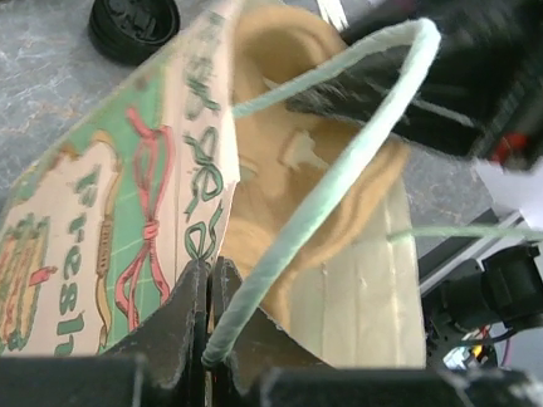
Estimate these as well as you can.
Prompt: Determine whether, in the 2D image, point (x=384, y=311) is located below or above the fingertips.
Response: Below.

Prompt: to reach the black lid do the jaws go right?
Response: No.

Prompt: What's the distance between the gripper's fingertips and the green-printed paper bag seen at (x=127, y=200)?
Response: approx 0.071 meters

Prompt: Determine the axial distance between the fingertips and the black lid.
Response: Approximately 0.400 meters.

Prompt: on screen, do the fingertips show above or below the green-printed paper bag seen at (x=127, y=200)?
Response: Below.

